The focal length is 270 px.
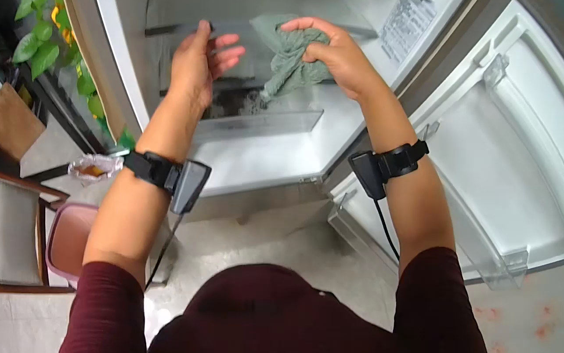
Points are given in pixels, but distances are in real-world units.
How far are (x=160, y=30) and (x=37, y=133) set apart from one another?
6.313 feet

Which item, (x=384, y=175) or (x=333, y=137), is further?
(x=333, y=137)

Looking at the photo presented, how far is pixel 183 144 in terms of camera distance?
332mm

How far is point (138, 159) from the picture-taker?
28.7 cm

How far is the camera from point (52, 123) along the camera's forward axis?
140.3cm

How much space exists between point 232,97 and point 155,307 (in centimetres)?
113.0

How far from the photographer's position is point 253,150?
30.89 inches

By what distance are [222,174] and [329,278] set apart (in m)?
0.994

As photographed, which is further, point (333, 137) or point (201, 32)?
point (333, 137)

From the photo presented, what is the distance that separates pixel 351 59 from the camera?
0.304m

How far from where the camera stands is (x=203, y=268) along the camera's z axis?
131.3cm

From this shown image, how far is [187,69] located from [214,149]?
449 millimetres

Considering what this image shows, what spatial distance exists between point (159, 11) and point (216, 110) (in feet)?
1.142

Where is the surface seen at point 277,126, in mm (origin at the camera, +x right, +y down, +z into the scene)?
(-13, -153, 819)

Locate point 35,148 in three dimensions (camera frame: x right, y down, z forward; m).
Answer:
(-1.671, -0.233, 1.262)

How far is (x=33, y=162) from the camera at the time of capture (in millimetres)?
1198

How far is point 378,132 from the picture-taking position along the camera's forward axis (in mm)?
346

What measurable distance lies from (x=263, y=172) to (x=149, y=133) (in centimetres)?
49.4

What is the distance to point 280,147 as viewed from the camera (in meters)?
0.807

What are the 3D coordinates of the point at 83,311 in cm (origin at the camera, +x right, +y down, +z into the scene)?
(-19.2, 13.2, 18.7)
